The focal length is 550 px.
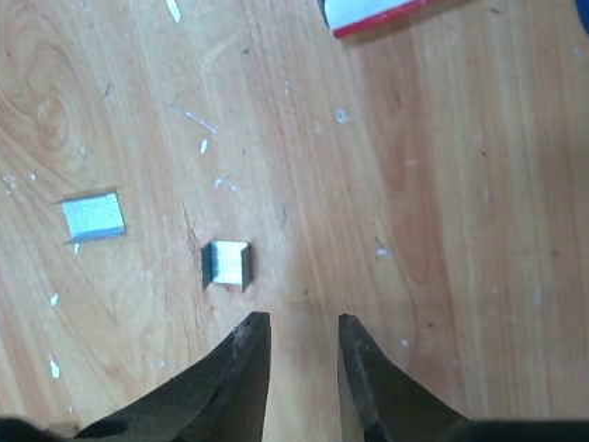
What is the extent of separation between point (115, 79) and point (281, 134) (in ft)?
0.17

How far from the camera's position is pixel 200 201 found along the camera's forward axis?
16.5cm

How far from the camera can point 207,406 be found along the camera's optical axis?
8.4cm

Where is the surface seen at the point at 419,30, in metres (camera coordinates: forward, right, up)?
(0.141, 0.032, 0.049)

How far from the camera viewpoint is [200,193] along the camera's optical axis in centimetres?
16.4

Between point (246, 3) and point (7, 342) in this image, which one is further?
point (7, 342)

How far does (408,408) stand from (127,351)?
0.13 m

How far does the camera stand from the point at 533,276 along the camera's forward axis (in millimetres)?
150

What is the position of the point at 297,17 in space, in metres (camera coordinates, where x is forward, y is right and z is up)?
(0.147, 0.001, 0.053)

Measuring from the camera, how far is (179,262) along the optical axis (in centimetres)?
17.1

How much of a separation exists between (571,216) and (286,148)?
80 mm

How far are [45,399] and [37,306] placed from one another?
1.40 inches

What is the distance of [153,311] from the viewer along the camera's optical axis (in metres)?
0.18

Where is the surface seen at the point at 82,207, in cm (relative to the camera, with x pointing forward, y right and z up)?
(17.2, -6.5, 0.4)

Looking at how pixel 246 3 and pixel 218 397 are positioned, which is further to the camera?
pixel 246 3

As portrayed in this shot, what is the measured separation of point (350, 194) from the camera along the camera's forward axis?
155 millimetres

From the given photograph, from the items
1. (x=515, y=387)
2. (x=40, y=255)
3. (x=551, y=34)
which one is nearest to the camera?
(x=551, y=34)

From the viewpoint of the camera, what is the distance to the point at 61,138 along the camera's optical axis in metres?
0.17

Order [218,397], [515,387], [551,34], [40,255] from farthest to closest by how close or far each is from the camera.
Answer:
[40,255], [515,387], [551,34], [218,397]

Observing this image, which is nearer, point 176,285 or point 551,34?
point 551,34

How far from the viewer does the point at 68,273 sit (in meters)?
0.18

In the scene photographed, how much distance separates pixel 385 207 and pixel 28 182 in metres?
0.11

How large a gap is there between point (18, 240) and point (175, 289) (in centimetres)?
5.4
